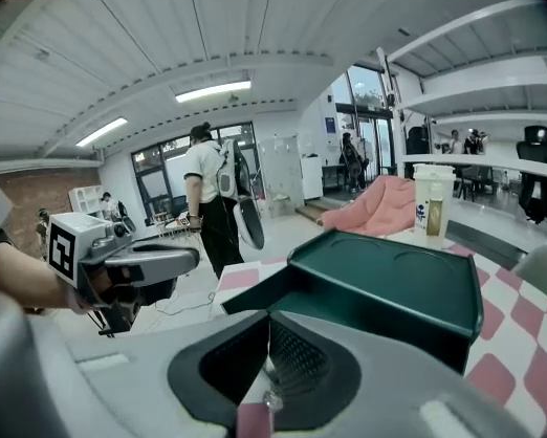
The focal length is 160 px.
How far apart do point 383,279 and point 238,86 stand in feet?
9.904

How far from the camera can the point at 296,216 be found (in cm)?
360.9

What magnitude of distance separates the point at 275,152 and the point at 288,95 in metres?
1.526

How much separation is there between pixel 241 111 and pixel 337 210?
3.793m

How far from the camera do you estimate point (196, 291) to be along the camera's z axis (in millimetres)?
1506

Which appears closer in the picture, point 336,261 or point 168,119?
point 336,261

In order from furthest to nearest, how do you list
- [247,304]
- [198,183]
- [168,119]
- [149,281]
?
1. [168,119]
2. [198,183]
3. [247,304]
4. [149,281]

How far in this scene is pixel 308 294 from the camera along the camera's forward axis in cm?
22.7

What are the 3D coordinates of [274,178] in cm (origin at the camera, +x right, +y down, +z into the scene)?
(1.3, -94.9, 367.9)

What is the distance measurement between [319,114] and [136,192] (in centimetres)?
554.7

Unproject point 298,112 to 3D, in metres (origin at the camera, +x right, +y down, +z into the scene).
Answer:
(0.663, -2.872, 3.866)

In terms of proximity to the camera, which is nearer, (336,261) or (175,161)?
(336,261)

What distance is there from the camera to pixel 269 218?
3799mm

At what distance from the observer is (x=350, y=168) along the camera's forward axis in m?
3.961

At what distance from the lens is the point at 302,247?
250 mm

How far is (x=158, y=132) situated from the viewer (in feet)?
11.137

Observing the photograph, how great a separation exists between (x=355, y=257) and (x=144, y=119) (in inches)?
180.68

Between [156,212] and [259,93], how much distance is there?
4219mm

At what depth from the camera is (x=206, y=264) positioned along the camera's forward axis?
203.2 cm

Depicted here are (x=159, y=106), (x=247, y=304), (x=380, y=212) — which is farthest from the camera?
(x=159, y=106)

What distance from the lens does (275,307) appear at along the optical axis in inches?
8.75

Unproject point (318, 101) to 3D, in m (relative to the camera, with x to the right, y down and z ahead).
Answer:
(1.237, -3.307, 3.847)

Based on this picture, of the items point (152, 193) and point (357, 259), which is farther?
point (152, 193)
